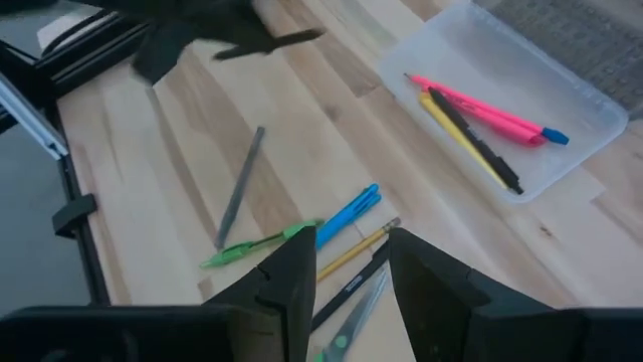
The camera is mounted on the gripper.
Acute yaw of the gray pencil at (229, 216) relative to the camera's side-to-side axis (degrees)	75
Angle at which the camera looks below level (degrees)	66
